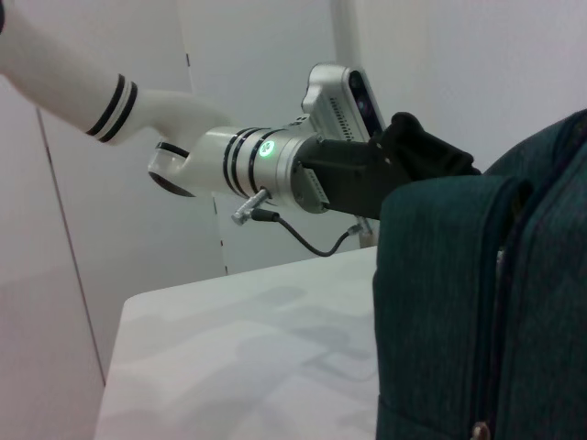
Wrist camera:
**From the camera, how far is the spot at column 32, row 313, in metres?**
1.469 m.

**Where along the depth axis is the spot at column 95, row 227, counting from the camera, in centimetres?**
146.9 cm.

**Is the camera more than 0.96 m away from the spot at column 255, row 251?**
Yes.

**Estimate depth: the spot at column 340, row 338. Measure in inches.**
20.7 in.

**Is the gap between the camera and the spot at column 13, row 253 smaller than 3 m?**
Yes.

